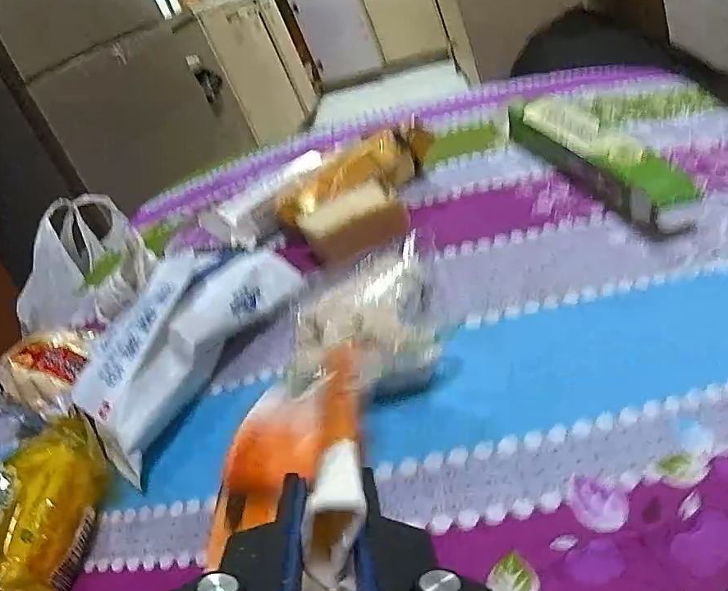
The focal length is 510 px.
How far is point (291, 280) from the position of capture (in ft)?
0.835

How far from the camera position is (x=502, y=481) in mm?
148

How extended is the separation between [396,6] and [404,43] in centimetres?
24.1

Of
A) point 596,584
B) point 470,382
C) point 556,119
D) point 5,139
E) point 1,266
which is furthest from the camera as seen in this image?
point 1,266

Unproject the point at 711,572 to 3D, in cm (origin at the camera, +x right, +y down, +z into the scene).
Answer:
(10.0, 7.2, 9.9)

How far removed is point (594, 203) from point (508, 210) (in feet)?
0.161

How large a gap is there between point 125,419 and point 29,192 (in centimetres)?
86.0

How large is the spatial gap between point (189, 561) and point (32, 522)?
0.232 ft

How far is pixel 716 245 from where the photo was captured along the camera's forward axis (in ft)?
0.650

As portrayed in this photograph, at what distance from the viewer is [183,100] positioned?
3.825ft

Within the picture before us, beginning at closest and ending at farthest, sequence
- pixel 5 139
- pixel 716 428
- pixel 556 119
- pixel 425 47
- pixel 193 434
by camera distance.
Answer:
pixel 716 428, pixel 193 434, pixel 556 119, pixel 5 139, pixel 425 47

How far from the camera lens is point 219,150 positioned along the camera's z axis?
1.317m

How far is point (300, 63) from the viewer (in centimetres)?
259.0

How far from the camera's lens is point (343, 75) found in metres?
2.976

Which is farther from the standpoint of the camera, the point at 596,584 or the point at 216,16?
the point at 216,16

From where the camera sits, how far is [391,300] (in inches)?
7.70

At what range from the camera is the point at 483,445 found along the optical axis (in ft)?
0.526

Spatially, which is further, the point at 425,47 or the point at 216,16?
the point at 425,47

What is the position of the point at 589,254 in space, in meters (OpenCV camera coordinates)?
(0.107, -0.022, 0.221)

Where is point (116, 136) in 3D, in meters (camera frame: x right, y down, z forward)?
(-0.498, -0.343, 0.911)

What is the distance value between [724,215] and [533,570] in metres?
0.208

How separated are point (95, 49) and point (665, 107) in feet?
3.343

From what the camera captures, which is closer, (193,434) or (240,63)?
(193,434)
